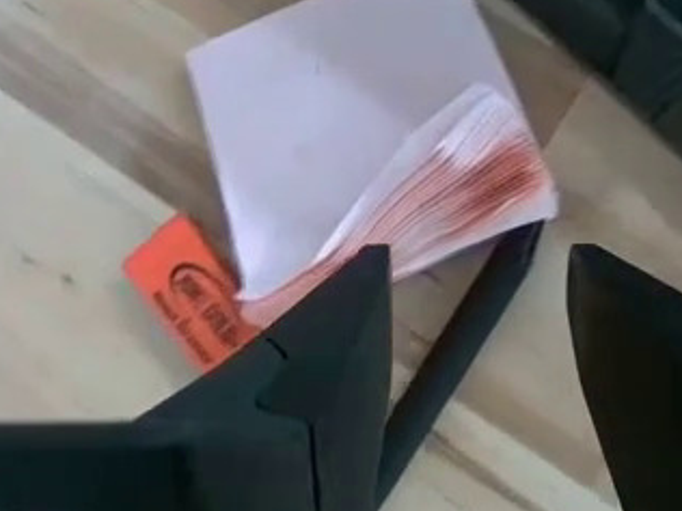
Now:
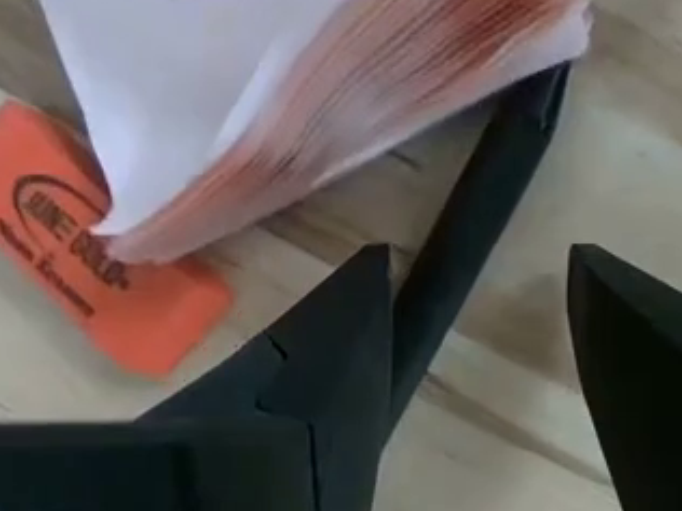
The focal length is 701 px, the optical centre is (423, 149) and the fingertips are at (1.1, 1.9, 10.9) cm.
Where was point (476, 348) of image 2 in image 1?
[469, 413]
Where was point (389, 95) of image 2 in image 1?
[431, 229]
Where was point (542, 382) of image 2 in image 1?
[515, 445]
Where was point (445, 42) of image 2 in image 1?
[468, 199]
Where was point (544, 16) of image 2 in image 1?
[528, 190]
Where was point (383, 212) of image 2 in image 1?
[414, 310]
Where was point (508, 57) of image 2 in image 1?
[505, 212]
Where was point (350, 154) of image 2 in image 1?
[404, 265]
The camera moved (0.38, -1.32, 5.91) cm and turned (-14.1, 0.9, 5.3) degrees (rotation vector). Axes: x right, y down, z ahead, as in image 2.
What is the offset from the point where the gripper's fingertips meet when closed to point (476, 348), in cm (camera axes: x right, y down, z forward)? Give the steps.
Match in image 1: (469, 413)
Lens distortion: small
Without the rotation = (469, 413) rotated by (14.1, -0.9, -5.3) degrees = (471, 225)
Disparity in y = 225 − 348 = -123 px
Pixels from centre = 225 − 149 = 76 px
Depth = (focal length × move down − pixels from centre × move ahead) / disparity = (701 × (-1.32) − 76 × 5.91) / (-123) = (-925.32 − 449.16) / (-123) = -1374.48 / (-123) = 11.2 cm
Right of the camera = (x − centre x) × depth / focal length = (476 − 423) × 11.2 / 701 = 0.8 cm
Down from the camera = (y − centre y) × depth / focal length = (348 − 149) × 11.2 / 701 = 3.2 cm
From the fingertips = (right, down, depth) − fingertips = (0.8, 3.2, 11.2) − (1.1, 1.9, 10.9) = (-0.3, 1.3, 0.3) cm
If I closed now, would that point be between the fingertips? maybe
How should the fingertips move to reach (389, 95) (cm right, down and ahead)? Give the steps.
Match in image 1: (431, 229)
Lens distortion: small
Without the rotation = (431, 229) rotated by (14.1, -0.9, -5.3) degrees = (419, 55)
Disparity in y = 55 − 95 = -40 px
Pixels from centre = 55 − 149 = -94 px
Depth = (focal length × move down − pixels from centre × move ahead) / disparity = (701 × (-1.32) − (-94) × 5.91) / (-40) = (-925.32 − (-555.54)) / (-40) = -369.78 / (-40) = 9.2 cm
Right of the camera = (x − centre x) × depth / focal length = (389 − 423) × 9.2 / 701 = -0.4 cm
Down from the camera = (y − centre y) × depth / focal length = (95 − 149) × 9.2 / 701 = -0.7 cm
From the fingertips = (right, down, depth) − fingertips = (-0.4, -0.7, 9.2) − (1.1, 1.9, 10.9) = (-1.5, -2.6, -1.7) cm
If I closed now, would that point be between the fingertips? no
